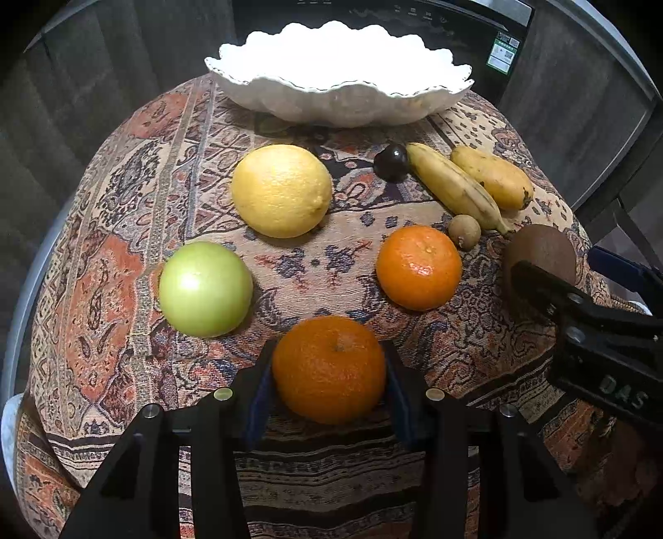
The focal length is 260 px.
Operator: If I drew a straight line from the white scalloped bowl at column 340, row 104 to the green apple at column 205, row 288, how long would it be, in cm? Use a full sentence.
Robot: Taking depth into account, the white scalloped bowl at column 340, row 104 and the green apple at column 205, row 288 are 15.0 cm apart.
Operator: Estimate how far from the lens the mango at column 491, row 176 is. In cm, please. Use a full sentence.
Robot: Looking through the camera, the mango at column 491, row 176 is about 15.1 cm away.
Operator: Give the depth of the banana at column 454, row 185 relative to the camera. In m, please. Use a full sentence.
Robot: The banana at column 454, row 185 has a depth from the camera of 0.154 m.
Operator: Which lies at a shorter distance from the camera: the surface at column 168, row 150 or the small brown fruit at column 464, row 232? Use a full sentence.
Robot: Between the surface at column 168, row 150 and the small brown fruit at column 464, row 232, the lens is nearest to the small brown fruit at column 464, row 232.
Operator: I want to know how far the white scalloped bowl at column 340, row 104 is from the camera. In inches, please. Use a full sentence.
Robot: The distance between the lens and the white scalloped bowl at column 340, row 104 is 5.9 in.
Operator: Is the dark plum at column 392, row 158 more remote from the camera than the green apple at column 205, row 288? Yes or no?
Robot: yes
